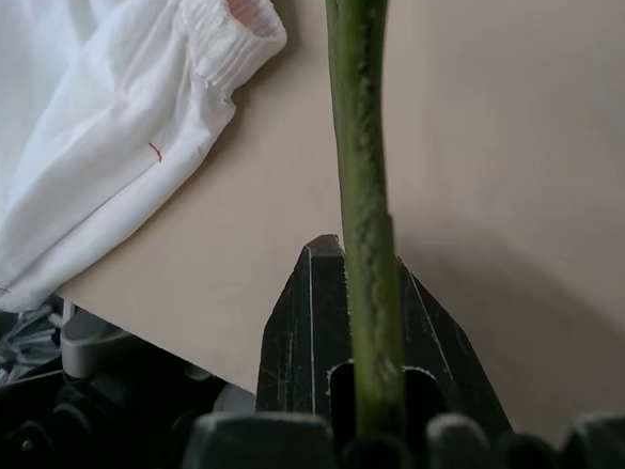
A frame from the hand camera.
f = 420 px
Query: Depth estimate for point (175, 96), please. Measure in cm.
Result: 16.8 cm
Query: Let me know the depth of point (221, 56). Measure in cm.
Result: 14.1 cm
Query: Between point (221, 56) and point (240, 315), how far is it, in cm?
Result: 9.5 cm
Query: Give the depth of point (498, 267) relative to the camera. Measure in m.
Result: 0.115 m
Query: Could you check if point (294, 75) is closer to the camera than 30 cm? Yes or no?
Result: yes
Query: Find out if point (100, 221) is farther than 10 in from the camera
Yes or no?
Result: no
